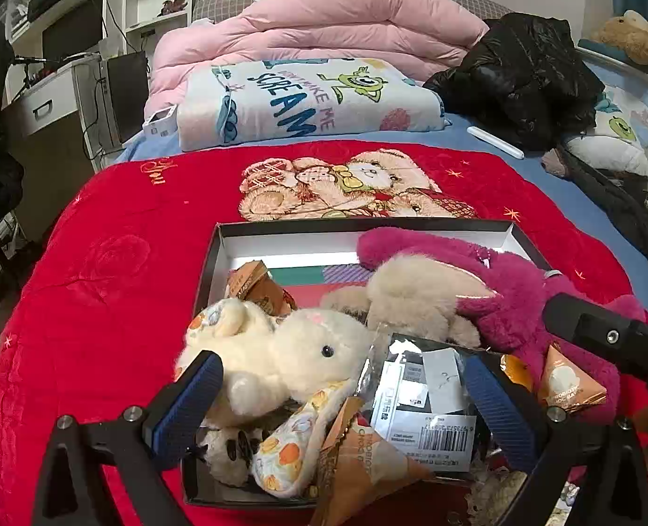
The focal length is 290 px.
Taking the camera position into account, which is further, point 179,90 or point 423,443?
point 179,90

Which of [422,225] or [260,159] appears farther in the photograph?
[260,159]

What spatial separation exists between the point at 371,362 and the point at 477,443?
7.2 cm

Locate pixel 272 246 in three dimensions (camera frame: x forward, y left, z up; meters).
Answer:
(0.253, 0.046, 0.015)

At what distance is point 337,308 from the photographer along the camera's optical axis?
191 mm

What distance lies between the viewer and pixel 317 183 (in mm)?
373

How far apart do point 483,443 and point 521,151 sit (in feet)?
2.422

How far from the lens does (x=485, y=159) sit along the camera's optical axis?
478 mm

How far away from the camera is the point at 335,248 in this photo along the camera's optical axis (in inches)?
10.25

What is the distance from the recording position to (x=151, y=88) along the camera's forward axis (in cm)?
69.1

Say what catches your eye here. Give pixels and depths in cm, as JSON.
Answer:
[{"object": "pink duvet", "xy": [323, 21], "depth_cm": 66.4}, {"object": "printed blanket", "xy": [306, 101], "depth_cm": 49.1}, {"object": "cream bunny", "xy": [290, 354], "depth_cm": 13.2}, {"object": "magenta plush", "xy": [506, 292], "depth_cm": 16.4}, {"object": "shallow black box", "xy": [366, 225], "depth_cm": 25.6}, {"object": "beige plush", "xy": [413, 287], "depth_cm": 15.6}]

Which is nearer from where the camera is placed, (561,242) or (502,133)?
(561,242)

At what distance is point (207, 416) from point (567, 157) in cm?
88.2

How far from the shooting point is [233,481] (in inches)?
4.08

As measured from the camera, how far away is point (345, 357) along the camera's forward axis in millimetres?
134

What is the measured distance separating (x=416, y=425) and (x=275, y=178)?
346 mm

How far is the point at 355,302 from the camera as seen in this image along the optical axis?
18.6cm

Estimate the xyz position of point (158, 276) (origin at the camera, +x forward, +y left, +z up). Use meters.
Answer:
(0.241, 0.158, -0.012)
